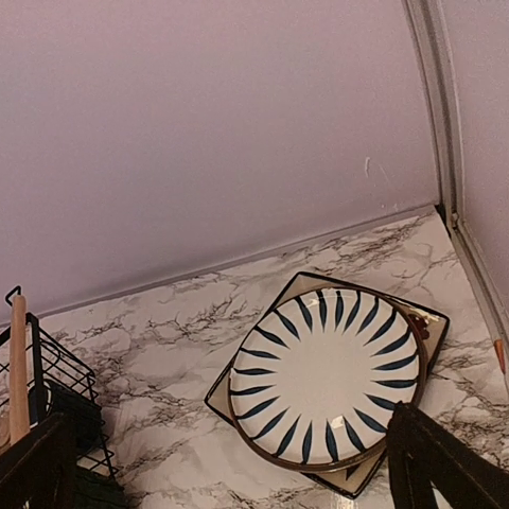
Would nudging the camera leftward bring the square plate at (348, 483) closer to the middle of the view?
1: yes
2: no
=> 2
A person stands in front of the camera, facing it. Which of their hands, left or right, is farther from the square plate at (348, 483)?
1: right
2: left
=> 1
